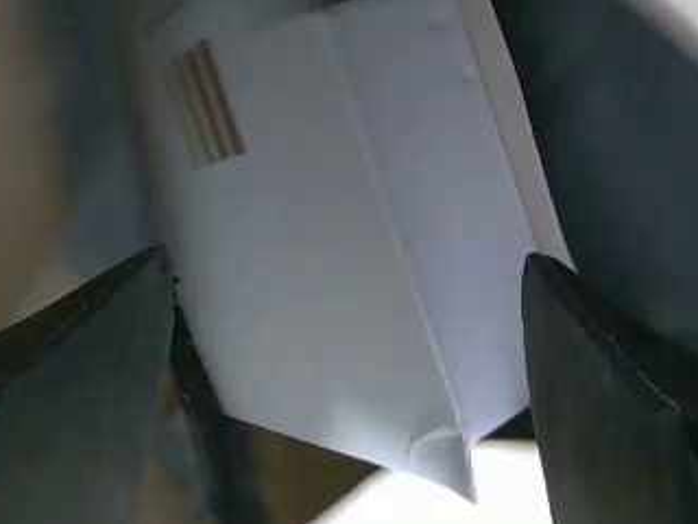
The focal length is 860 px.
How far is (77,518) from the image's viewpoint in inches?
4.30

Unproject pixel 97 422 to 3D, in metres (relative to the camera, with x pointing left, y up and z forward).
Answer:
(0.033, -0.020, 0.115)

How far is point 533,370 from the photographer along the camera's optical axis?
140 mm

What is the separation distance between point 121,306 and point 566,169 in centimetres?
12.8

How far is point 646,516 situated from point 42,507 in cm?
6.4

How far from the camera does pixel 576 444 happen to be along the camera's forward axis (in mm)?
110

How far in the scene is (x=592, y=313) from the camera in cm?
11.2

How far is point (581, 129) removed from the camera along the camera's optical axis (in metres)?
0.206

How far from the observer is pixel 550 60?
0.205 metres

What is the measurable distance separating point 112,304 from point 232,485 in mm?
139

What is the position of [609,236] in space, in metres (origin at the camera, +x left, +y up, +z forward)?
(-0.065, 0.006, 0.212)

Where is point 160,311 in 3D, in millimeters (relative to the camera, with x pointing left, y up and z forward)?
(31, -8, 144)

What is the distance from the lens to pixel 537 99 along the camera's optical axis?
0.211m

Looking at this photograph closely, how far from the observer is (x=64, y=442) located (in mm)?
103

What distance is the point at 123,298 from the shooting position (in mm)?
124
